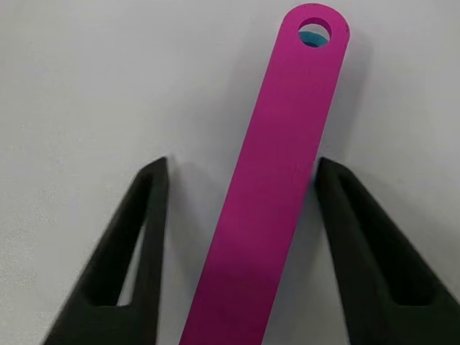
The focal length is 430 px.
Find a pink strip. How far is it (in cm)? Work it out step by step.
Position in the image: (261, 211)
Opposite edges: (226, 198), (297, 219)
Span in the image = sqrt((297 - 226)^2 + (219 - 198)^2) = 74 px
Physical span: about 1.9 cm
Distance = focal length * physical span / span in the image = 430 * 1.9 / 74 = 11.0 cm
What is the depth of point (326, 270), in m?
0.121
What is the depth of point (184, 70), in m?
0.132
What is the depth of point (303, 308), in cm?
11.9
